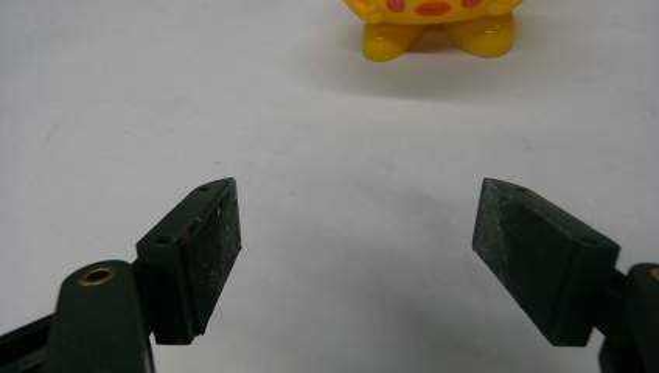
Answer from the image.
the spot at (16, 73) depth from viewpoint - 31.9 cm
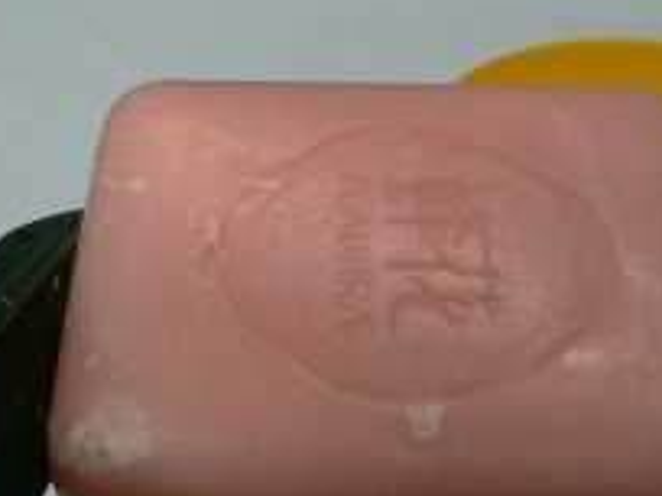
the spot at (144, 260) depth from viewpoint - 7.8 cm
